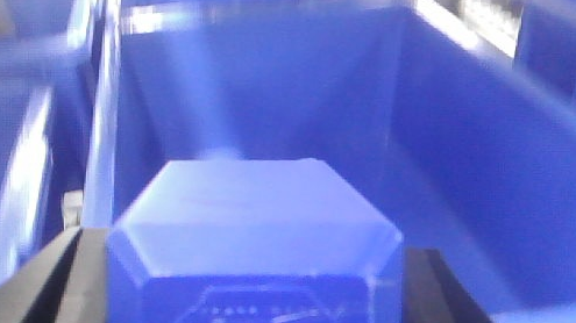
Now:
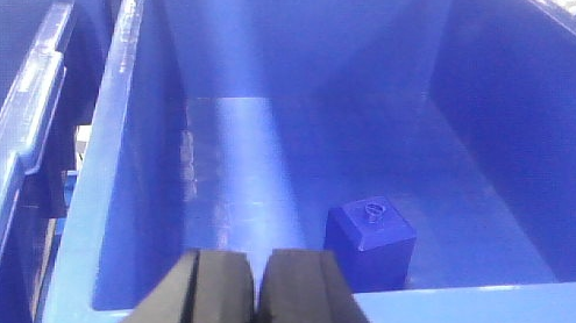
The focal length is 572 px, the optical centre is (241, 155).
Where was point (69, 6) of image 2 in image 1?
[49, 90]
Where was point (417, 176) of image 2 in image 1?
[386, 215]
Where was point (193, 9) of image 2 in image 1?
[164, 78]
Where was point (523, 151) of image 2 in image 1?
[478, 186]
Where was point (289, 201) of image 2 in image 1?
hidden
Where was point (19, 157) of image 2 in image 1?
[19, 249]
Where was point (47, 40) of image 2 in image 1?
[32, 126]
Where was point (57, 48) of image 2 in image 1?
[42, 134]
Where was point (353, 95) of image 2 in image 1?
[320, 142]
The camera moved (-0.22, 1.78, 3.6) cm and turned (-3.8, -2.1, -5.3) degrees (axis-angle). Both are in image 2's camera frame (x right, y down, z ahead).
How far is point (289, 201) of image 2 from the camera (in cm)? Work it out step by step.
Match in image 1: hidden, so can't triangulate
Depth by eye ≈ 52.3 cm
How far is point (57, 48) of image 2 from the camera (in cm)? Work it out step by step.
Match in image 1: (42, 134)
Lens distortion: small
With the camera's turn undone = (42, 134) rotated by (3.8, 2.1, 5.3) degrees = (69, 79)
Parallax in y = 79 - 48 = 31 px
Pixels from centre = 79 - 155 = -76 px
Depth = (focal length * move down - pixels from centre * move ahead) / parallax = (572 * 1.78 - (-76) * 3.6) / 31 = (1018.16 - (-273.6)) / 31 = 1291.76 / 31 = 41.7 cm
